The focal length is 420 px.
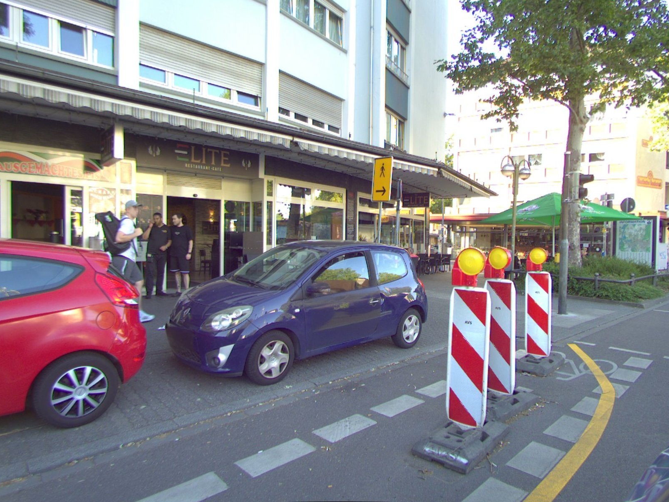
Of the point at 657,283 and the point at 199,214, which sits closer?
the point at 657,283

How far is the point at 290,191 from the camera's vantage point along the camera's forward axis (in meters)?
12.2

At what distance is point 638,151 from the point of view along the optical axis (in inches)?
1120

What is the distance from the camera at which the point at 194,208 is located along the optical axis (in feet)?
53.6

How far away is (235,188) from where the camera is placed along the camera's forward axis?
11238 mm

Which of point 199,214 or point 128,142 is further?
point 199,214

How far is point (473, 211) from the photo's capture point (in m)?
32.1

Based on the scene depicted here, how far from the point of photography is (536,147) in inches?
1246

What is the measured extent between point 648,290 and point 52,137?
14086 millimetres

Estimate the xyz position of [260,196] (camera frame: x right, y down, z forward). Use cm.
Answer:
(-199, -141, 1112)

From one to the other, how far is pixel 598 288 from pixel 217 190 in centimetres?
1021

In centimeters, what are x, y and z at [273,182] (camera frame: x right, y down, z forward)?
(-164, -177, 1115)

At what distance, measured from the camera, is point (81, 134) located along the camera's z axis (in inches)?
325

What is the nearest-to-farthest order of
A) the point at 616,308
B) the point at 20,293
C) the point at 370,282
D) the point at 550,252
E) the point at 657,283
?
the point at 20,293 → the point at 370,282 → the point at 616,308 → the point at 657,283 → the point at 550,252

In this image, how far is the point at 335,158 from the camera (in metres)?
11.7

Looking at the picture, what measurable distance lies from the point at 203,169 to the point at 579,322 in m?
8.60

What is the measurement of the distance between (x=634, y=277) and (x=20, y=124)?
14.1m

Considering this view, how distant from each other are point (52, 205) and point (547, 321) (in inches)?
565

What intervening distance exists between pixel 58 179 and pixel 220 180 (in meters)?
3.72

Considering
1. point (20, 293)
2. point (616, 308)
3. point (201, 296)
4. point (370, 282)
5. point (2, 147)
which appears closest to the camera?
point (20, 293)

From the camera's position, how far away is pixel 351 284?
5.73 metres

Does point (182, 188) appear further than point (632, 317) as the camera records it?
Yes

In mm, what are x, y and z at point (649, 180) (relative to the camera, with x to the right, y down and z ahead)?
(22514, -4838, 29266)
